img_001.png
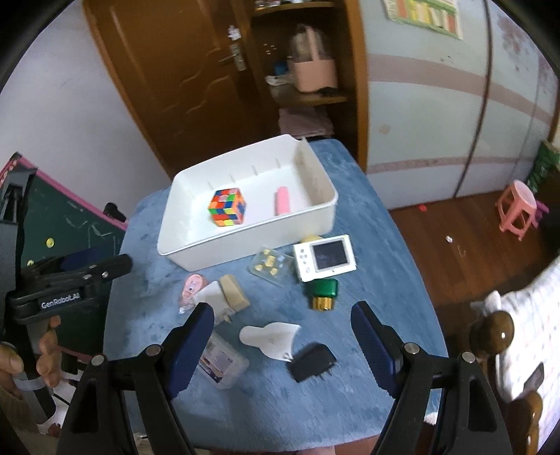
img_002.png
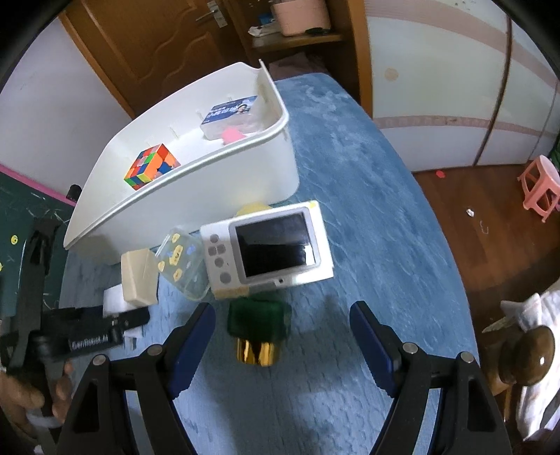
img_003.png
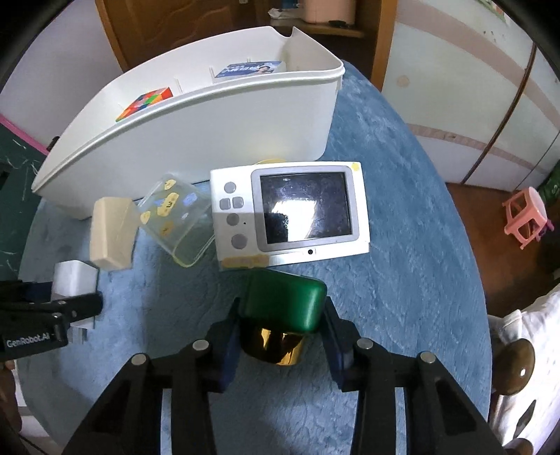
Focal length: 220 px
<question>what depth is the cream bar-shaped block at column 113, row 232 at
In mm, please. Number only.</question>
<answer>125</answer>
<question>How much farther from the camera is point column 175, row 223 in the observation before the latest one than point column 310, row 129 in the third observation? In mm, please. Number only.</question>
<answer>63</answer>
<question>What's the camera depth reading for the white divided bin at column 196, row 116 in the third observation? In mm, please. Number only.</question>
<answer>104</answer>
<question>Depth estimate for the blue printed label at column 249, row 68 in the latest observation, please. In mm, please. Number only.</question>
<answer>205</answer>
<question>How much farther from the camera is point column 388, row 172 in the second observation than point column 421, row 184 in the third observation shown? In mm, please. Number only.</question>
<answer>31</answer>
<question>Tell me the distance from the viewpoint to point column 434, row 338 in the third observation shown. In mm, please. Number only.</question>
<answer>107</answer>
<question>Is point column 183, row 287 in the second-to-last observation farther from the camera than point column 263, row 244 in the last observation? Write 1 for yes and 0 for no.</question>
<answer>1</answer>
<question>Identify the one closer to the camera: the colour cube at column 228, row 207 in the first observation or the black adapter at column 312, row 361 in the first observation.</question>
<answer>black adapter</answer>
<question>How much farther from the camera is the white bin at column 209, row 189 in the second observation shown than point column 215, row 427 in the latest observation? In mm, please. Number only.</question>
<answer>65</answer>
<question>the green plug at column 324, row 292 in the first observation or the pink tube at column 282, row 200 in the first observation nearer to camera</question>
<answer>green plug</answer>
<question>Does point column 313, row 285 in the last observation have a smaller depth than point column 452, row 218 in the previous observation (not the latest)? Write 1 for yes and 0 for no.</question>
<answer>1</answer>
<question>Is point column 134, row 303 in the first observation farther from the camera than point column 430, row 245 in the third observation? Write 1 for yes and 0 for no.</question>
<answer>1</answer>
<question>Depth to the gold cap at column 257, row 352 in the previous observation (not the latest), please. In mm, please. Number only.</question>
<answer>128</answer>
